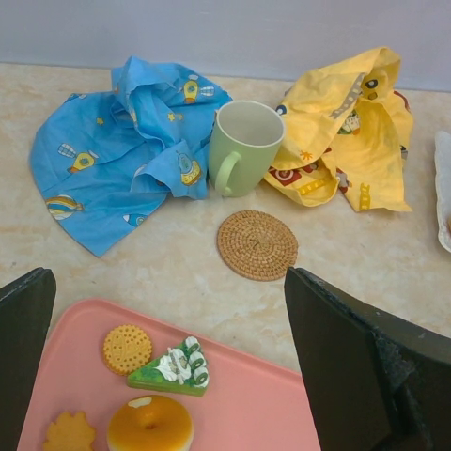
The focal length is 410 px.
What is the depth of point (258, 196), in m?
0.538
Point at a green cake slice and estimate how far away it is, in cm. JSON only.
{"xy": [177, 373], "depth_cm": 35.1}
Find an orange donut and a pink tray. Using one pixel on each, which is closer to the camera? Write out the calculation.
Orange donut: at (151, 427), depth: about 32.3 cm
Pink tray: at (251, 412), depth: about 37.5 cm
Depths: 32.3 < 37.5
Answer: orange donut
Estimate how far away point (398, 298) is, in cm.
46.9
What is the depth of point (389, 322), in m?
0.092
